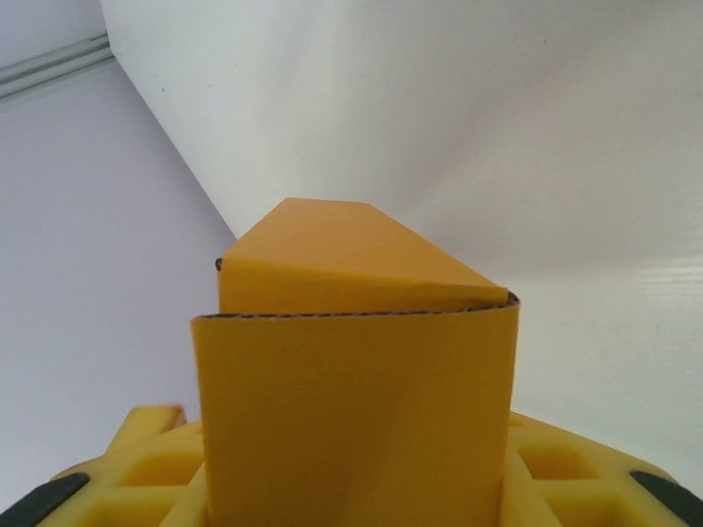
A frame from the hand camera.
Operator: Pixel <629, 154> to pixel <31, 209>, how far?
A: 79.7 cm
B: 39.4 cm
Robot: A
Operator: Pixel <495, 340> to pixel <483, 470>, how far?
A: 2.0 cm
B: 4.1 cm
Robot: A
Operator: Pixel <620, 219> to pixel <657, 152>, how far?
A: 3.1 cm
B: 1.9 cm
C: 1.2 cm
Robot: A
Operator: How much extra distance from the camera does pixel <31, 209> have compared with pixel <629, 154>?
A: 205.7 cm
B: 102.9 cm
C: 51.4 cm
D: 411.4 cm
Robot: C
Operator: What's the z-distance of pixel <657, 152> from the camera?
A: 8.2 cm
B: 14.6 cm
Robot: B
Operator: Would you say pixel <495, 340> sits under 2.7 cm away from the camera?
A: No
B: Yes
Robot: A
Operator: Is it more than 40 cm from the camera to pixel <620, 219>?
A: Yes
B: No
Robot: B
